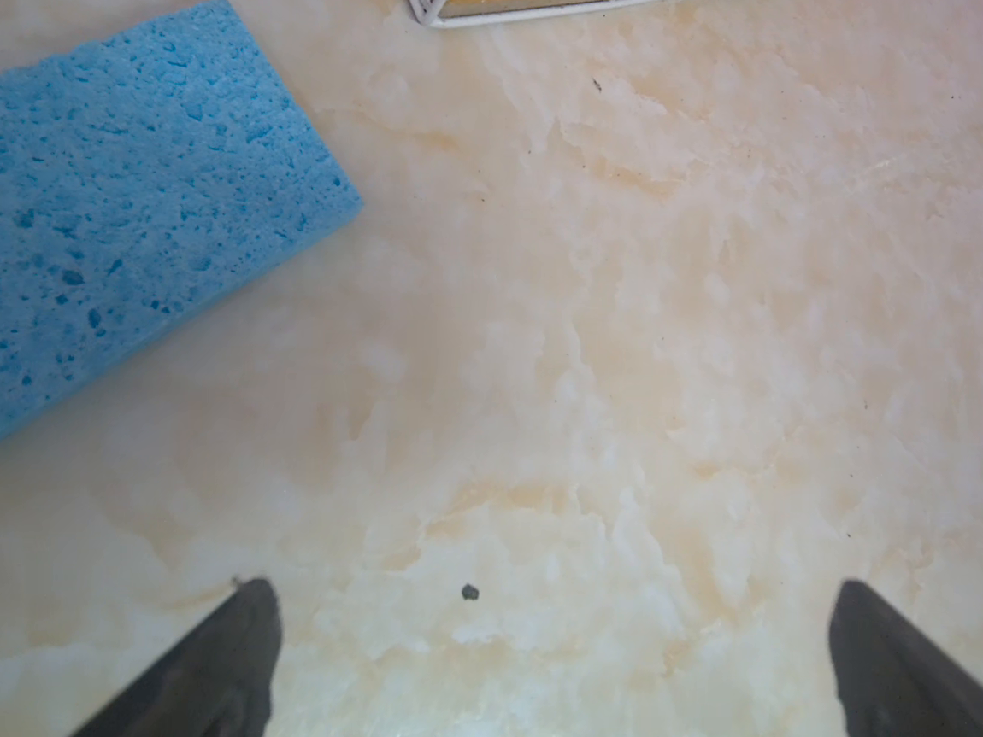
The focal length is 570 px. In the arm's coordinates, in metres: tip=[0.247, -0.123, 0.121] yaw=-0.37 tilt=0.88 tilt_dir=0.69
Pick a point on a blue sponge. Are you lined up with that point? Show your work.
Blue sponge: pixel (15, 224)
Where the gripper would land if lowered vertically: (364, 538)
Error right in the image ≈ -0.098 m
Error up in the image ≈ 0.079 m
Image right, in the arm's axes = (cos(yaw), sin(yaw)) = (cos(-0.37), sin(-0.37)) = (0.932, -0.362)
Image up, in the arm's axes = (-sin(yaw), cos(yaw)) = (0.362, 0.932)
Move = error right * image right + error up * image up = -0.098 * (0.932, -0.362) + 0.079 * (0.362, 0.932) = (-0.063, 0.109) m
New position = tip + move = (0.247, -0.123) + (-0.063, 0.109) = (0.184, -0.014) m
Distance to move = sqrt((-0.063)^2 + 0.109^2) = 0.126 m
Lined up (within 0.02 m)? 0.126 >= 0.02, so no
